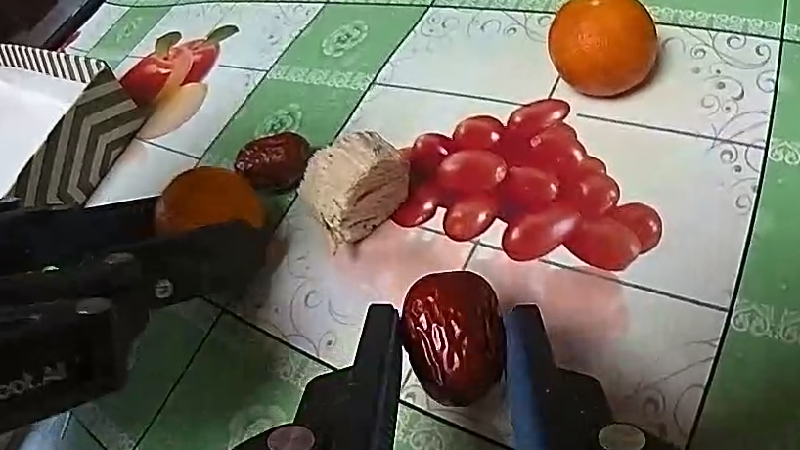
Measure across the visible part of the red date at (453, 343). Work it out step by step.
Real size ≈ 2.7 cm
Endpoints: (448, 272), (458, 406)
Size in the image = √((458 - 448)² + (406 - 272)²) = 134 px
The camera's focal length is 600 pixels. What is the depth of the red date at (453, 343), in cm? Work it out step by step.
Distance = focal length × real size / size in the image = 600 × 2.7 / 134 = 12.1 cm
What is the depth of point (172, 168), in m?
0.230
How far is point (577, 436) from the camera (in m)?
0.081
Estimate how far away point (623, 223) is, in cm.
14.9
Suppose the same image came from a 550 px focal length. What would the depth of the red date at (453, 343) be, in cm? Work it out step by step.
Distance = focal length × real size / size in the image = 550 × 2.7 / 134 = 11.1 cm
